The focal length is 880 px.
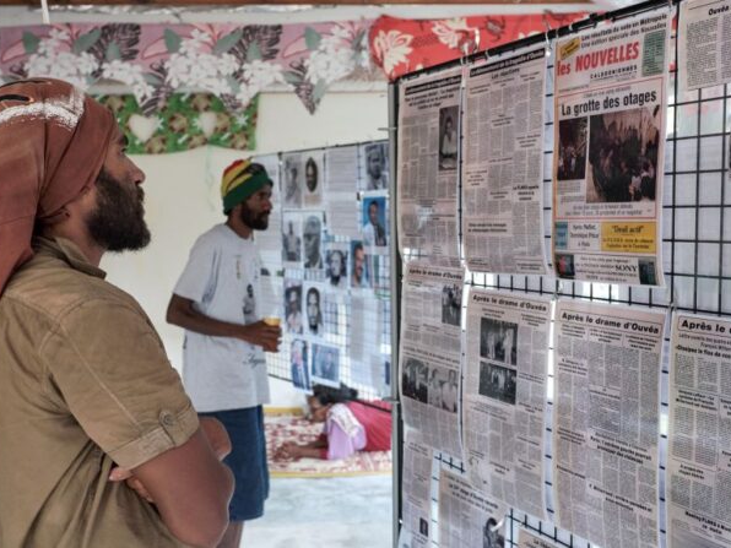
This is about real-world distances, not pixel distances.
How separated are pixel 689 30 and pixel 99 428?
1003 mm

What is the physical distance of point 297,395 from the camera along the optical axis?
748 cm

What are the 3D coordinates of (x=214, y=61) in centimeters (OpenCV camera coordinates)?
(-70, -98, 402)

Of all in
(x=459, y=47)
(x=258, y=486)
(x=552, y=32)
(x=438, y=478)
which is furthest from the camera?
(x=459, y=47)

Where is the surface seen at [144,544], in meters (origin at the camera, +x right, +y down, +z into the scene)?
(-0.34, 0.42, 1.34)

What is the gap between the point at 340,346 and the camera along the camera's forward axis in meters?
4.01

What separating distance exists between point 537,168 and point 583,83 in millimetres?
172

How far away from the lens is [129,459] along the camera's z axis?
126 cm

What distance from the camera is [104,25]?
397cm

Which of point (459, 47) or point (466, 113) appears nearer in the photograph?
point (466, 113)

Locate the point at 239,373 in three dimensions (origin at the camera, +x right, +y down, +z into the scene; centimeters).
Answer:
(-46, 36, 320)

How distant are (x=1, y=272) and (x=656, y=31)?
1.04m

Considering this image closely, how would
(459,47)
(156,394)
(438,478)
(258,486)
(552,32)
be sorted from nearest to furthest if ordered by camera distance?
(156,394) → (552,32) → (438,478) → (258,486) → (459,47)

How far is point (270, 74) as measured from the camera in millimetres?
4017

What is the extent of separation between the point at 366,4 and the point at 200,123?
10.5 ft

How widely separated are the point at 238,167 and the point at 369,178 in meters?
0.59

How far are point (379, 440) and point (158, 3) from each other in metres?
3.45

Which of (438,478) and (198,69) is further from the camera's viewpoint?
(198,69)

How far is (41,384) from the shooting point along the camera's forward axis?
129cm

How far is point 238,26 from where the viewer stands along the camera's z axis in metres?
4.04

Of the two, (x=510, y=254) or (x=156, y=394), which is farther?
(x=510, y=254)

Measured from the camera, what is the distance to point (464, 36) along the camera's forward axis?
4.00m

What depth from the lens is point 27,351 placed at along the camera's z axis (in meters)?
1.29
